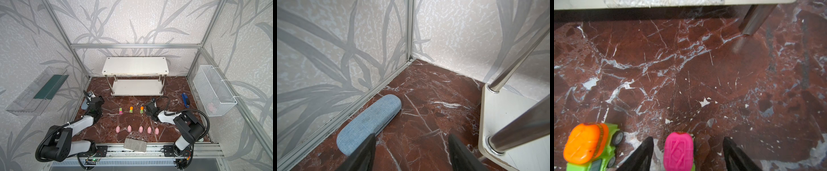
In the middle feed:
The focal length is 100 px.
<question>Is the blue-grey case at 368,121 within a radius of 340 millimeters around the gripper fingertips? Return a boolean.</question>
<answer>True</answer>
